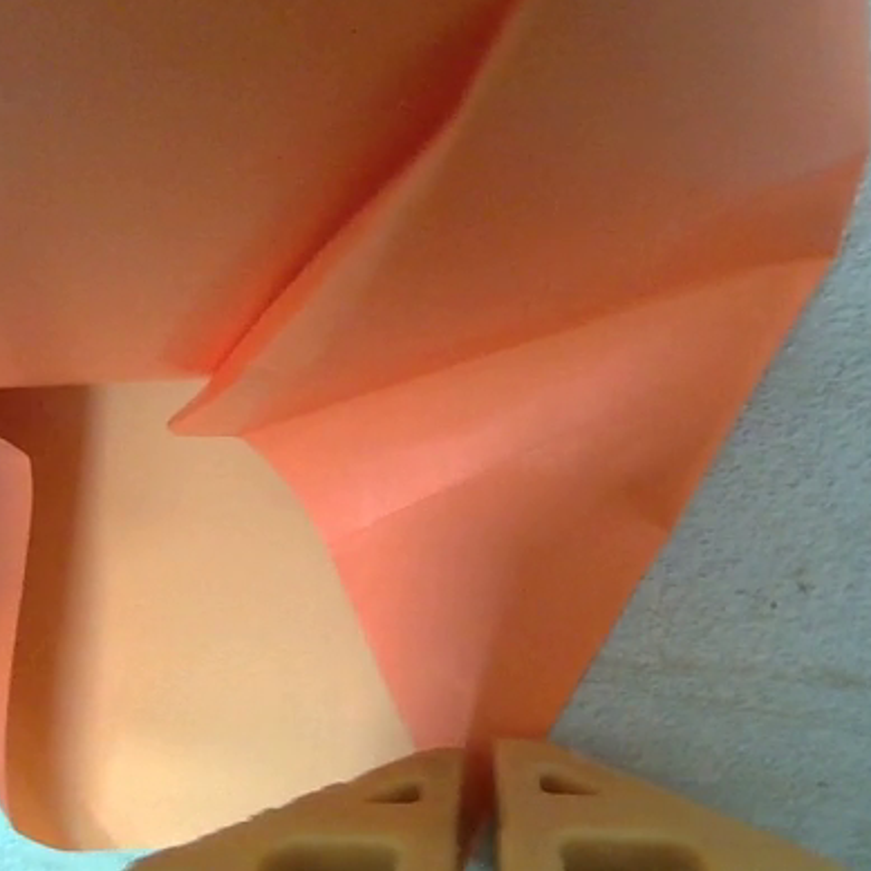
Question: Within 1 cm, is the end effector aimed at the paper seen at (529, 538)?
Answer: No.

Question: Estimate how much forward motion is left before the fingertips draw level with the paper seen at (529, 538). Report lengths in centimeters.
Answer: 0.7 cm.

